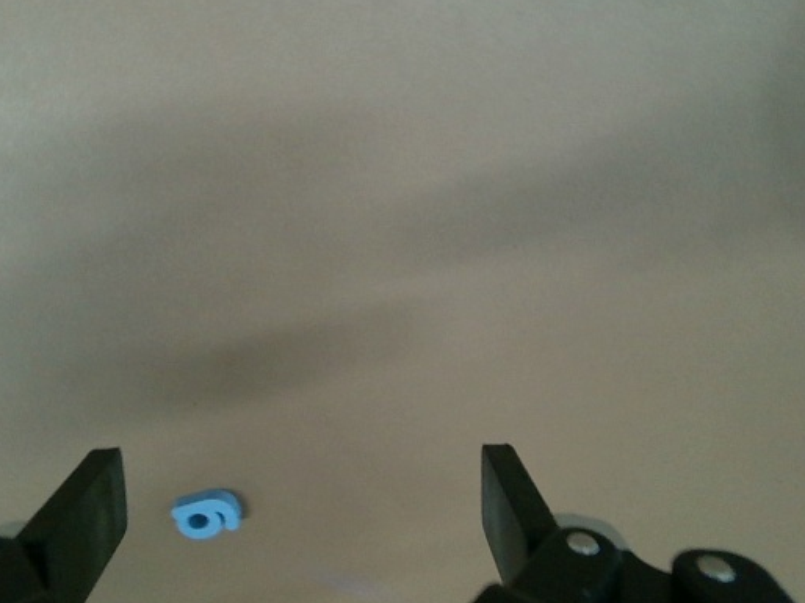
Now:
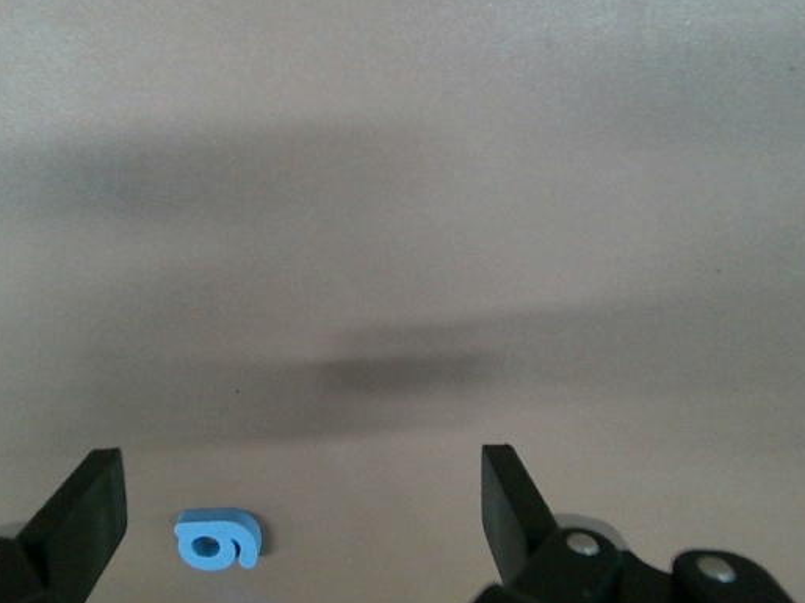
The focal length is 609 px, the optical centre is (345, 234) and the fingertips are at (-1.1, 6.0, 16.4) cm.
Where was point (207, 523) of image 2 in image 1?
[198, 503]
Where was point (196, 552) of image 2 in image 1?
[191, 526]
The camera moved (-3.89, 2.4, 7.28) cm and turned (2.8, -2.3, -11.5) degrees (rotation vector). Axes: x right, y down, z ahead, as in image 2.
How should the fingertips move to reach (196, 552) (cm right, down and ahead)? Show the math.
Match in image 1: (191, 526)
Lens distortion: small
Without the rotation = (191, 526) rotated by (-2.8, 2.3, 11.5) degrees = (155, 525)
Shift in x = 155 - 196 = -41 px
Pixels from centre = 155 - 345 = -190 px
Depth = (focal length × move right - pixels from centre × move ahead) / shift = (609 × (-3.89) - (-190) × 7.28) / (-41) = (-2369.01 - (-1383.2)) / (-41) = -985.81 / (-41) = 24.0 cm
Right of the camera = (x - centre x) × depth / focal length = (196 - 345) × 24.0 / 609 = -5.9 cm
Down from the camera = (y - centre y) × depth / focal length = (552 - 234) × 24.0 / 609 = 12.5 cm
From the fingertips = (right, down, depth) - fingertips = (-5.9, 12.5, 24.0) - (-1.1, 6.0, 16.4) = (-4.8, 6.5, 7.6) cm
Is that point where the fingertips would close? no
